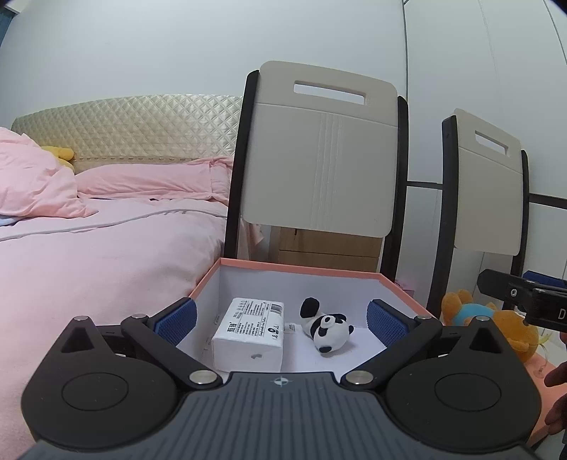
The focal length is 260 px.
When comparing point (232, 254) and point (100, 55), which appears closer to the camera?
point (232, 254)

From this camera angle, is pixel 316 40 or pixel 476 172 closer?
pixel 476 172

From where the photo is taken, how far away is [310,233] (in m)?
0.930

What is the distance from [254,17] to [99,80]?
979mm

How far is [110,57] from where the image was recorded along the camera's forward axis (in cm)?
106.5

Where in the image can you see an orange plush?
(499,322)

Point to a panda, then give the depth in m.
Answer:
[328, 327], 0.379 m

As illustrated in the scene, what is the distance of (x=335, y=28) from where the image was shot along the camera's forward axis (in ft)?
3.770

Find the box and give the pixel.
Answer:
(301, 271)

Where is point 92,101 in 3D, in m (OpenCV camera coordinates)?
(-1.047, -0.752, 1.042)

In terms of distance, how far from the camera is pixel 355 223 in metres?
0.483

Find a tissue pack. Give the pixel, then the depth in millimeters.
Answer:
(249, 333), 314 millimeters

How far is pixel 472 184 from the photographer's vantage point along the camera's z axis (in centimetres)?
47.9

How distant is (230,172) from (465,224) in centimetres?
87.3

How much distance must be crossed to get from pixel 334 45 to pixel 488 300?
56.30 inches

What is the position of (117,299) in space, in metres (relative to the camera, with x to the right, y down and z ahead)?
(-0.134, 0.051, 0.182)

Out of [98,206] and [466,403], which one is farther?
[98,206]

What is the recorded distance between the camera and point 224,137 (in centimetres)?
115.2

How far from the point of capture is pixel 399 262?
1320mm

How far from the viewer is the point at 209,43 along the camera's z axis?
1123 mm

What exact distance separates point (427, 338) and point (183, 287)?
0.255 m
